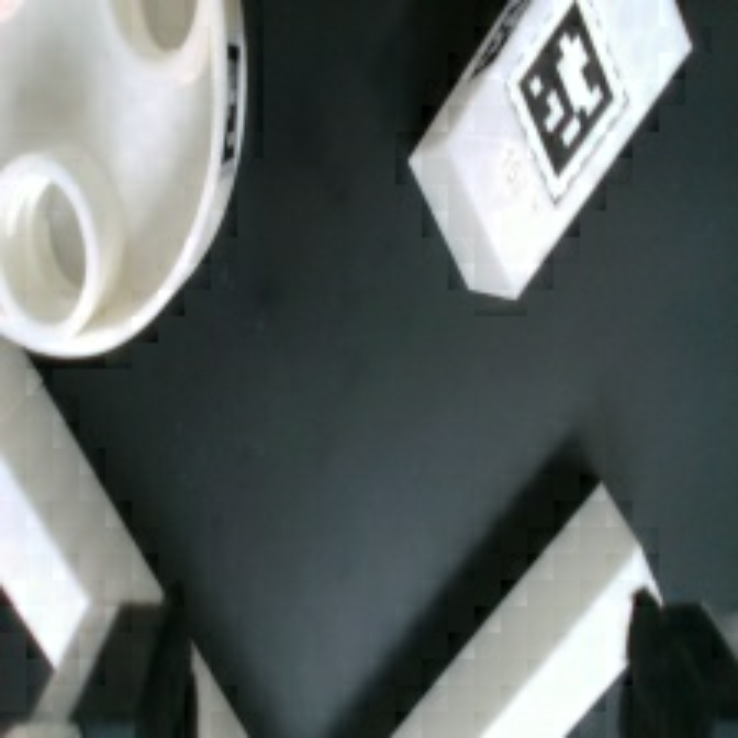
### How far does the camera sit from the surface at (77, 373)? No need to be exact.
Somewhere near 192 mm.

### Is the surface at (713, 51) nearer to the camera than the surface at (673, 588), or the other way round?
The surface at (713, 51) is the nearer one.

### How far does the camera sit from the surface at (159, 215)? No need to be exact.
Approximately 173 mm.

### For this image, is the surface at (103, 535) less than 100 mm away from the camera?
No.

